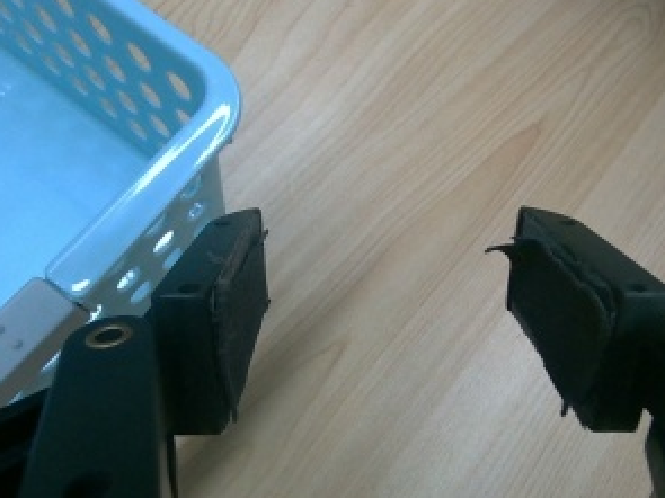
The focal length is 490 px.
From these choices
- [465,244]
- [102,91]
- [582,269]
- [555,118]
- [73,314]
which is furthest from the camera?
[555,118]

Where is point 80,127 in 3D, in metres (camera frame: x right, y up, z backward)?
(-0.104, 0.050, -0.207)

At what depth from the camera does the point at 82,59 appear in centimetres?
16.9

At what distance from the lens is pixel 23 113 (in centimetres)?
20.7

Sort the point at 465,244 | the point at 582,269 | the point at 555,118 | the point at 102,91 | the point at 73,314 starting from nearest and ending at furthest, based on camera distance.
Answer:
the point at 582,269, the point at 73,314, the point at 102,91, the point at 465,244, the point at 555,118

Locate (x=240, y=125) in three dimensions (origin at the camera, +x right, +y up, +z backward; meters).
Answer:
(-0.040, 0.054, -0.216)

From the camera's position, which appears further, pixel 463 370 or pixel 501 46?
pixel 501 46

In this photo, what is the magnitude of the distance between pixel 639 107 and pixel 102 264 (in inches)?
10.28

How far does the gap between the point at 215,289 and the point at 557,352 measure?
2.43 inches

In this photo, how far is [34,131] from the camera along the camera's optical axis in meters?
0.205

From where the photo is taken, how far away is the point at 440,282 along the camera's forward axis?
19.8 cm

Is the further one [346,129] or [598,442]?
[346,129]

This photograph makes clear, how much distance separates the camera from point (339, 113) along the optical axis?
223 mm

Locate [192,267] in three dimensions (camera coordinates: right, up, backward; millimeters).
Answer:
(-24, -3, -85)

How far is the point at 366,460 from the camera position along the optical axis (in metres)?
0.171

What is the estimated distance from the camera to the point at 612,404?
77mm

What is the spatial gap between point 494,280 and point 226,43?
0.163 m

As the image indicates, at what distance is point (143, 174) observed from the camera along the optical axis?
112mm

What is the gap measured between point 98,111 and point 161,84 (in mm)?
68

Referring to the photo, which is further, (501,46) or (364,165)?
(501,46)

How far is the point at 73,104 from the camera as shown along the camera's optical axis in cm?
20.8

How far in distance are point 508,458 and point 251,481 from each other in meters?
0.093

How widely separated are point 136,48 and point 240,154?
76mm
